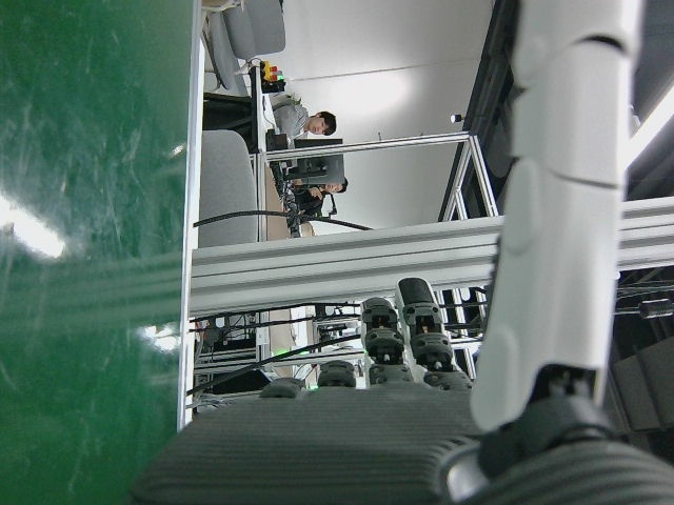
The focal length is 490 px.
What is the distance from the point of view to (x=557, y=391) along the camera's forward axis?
7.21 inches

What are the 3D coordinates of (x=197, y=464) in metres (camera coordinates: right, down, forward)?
(-0.057, 0.084, 0.197)

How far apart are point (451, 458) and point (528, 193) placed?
4.33 inches

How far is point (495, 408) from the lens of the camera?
7.65 inches

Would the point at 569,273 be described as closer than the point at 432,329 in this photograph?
Yes

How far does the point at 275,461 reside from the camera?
0.197 meters

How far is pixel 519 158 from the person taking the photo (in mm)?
210

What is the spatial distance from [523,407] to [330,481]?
0.258 feet

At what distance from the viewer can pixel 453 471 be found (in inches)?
7.26

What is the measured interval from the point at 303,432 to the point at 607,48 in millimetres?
204

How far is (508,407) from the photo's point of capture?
0.189 meters

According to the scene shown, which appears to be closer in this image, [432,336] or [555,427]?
[555,427]

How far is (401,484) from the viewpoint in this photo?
0.183 metres

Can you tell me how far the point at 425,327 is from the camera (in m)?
0.260

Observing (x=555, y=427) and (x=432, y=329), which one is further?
(x=432, y=329)

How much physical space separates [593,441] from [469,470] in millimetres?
46

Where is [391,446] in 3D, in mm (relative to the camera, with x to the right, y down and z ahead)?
(22, 78, 201)

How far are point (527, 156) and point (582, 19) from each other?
6.0 centimetres

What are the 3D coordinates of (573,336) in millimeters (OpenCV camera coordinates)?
(89, 30, 184)

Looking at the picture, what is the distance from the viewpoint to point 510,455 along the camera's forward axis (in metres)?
0.178
